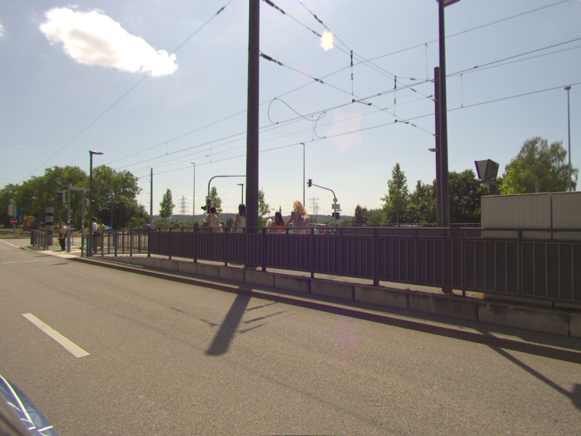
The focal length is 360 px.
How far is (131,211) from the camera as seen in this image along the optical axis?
79754mm

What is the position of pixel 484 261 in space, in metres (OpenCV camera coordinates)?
(2.62, 0.57, 4.82)

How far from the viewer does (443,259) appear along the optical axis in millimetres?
5204

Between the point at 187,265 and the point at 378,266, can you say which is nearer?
the point at 378,266

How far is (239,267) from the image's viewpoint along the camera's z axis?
8.99m

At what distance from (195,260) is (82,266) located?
6.76 metres

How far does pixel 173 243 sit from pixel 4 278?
5044 millimetres

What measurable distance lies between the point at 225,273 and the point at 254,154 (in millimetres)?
2875

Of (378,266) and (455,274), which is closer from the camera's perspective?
(455,274)

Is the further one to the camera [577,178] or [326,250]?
[577,178]

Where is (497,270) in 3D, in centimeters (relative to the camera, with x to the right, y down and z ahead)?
(273, 68, 468)

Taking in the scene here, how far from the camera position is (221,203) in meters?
63.4

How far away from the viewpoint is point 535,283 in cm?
438

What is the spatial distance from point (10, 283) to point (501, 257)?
11.7 metres

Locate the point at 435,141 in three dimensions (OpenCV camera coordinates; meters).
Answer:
(7.11, -3.67, 17.53)

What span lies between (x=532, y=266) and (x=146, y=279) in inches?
361

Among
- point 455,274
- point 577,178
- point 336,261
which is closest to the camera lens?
point 455,274

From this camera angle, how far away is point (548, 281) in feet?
14.1

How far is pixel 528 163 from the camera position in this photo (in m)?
52.4

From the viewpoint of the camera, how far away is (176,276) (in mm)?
9750

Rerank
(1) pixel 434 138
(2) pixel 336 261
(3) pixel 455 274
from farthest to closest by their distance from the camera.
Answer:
1. (1) pixel 434 138
2. (2) pixel 336 261
3. (3) pixel 455 274

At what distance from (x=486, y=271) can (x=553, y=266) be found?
750 mm

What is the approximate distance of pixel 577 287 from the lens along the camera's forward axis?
4.09 meters
